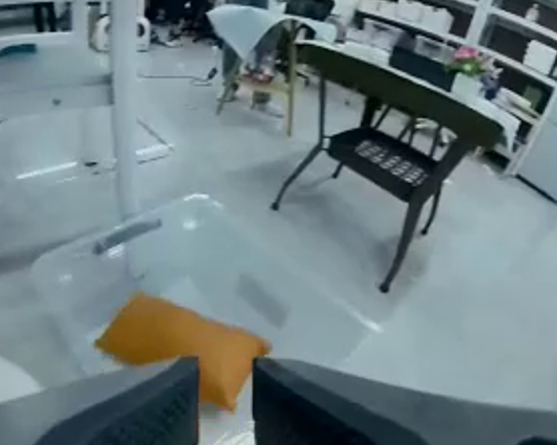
measured depth of point (483, 345) (meters): 1.00
sensor-to-point (445, 13) distance (meters): 2.77
Euclidean distance point (353, 79) to point (111, 171) (meters): 1.06
lens-to-point (147, 287) distance (meters): 0.78
point (445, 13) distance from point (449, 237) (meters): 2.83
